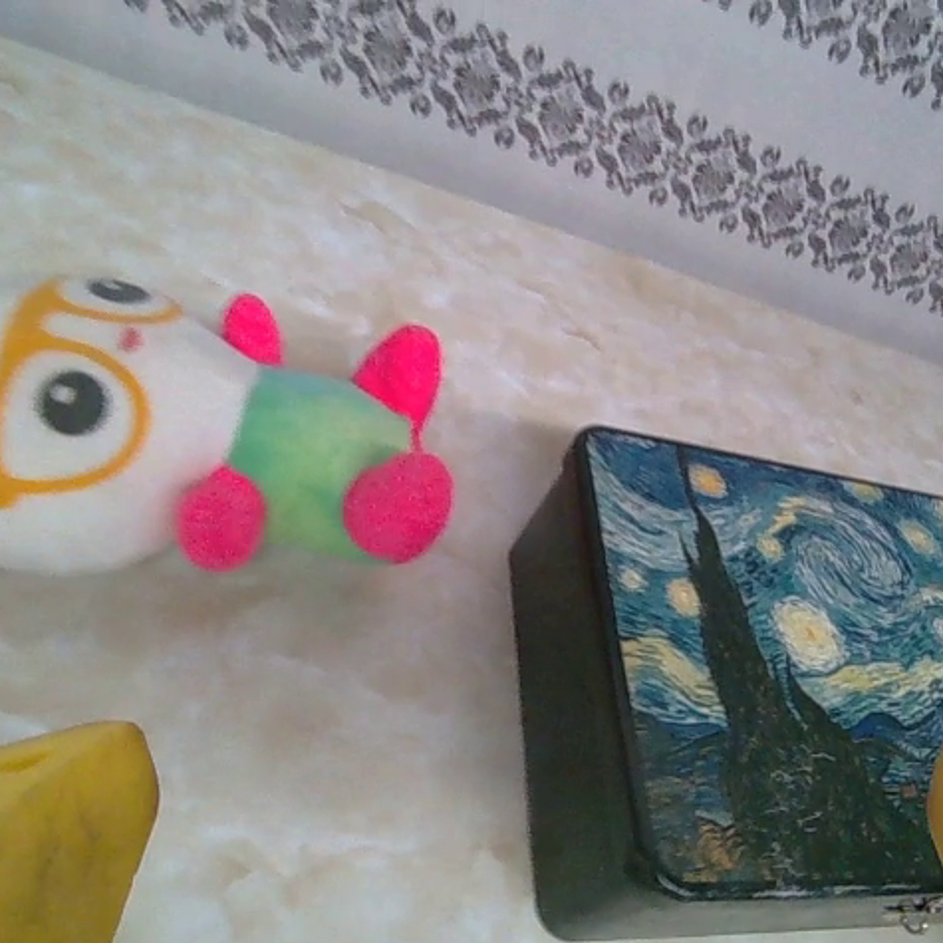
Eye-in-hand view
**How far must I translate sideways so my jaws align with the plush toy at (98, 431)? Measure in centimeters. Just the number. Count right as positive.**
-14.5

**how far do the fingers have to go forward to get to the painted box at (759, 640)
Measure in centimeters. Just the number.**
16.3

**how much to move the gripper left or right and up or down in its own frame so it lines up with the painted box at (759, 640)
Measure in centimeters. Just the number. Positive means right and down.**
[7.9, 10.5]

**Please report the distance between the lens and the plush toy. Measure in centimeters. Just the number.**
25.2

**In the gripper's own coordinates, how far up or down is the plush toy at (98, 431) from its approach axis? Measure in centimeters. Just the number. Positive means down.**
2.4

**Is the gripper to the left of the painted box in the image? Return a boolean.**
True

